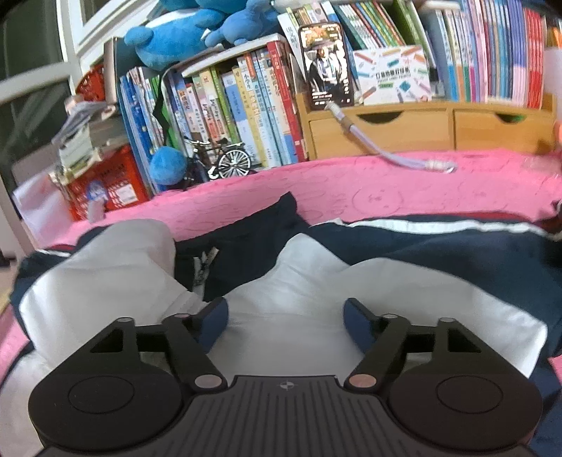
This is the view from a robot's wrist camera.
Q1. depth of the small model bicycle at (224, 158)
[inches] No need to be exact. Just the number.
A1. 18

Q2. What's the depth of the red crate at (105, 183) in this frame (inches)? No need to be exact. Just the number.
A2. 20

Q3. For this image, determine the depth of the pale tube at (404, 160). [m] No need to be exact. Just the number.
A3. 0.33

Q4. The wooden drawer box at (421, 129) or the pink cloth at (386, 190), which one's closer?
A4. pink cloth

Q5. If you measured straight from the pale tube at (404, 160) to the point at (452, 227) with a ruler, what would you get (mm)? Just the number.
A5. 186

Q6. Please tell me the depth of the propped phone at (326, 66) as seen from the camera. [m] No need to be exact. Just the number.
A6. 0.37

